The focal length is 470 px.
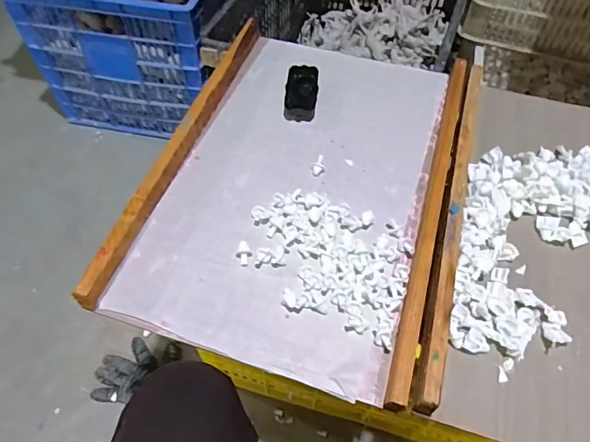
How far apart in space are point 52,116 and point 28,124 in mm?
66

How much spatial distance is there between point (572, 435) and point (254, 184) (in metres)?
0.491

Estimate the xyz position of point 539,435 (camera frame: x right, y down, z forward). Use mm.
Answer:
(261, 229, 498)

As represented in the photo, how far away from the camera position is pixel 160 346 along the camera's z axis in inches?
37.33

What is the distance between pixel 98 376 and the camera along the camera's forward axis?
2.998 ft

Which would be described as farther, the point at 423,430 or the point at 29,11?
the point at 29,11

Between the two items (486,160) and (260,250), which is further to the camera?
(486,160)

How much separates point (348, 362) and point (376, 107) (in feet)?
1.416

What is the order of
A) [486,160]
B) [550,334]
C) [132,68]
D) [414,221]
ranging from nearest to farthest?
[550,334] < [414,221] < [486,160] < [132,68]

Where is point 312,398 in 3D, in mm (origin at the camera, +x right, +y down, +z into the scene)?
(32, 331, 872)

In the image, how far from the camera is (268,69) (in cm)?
81.4

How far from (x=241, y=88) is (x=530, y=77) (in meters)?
0.934

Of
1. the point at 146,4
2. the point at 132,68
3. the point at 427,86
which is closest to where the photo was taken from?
the point at 427,86

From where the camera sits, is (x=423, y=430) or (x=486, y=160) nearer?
(x=486, y=160)

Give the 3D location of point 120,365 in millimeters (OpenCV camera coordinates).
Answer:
(-347, 287, 929)

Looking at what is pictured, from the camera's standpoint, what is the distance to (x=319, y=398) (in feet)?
2.873

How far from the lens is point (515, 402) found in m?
0.517

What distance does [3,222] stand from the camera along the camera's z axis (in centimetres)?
110.2

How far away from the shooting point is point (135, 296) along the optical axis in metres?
0.585

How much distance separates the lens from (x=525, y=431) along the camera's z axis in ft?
1.642

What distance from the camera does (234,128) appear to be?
2.433 feet

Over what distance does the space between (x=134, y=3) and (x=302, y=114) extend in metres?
0.540

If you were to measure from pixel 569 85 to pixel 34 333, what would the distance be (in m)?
1.446
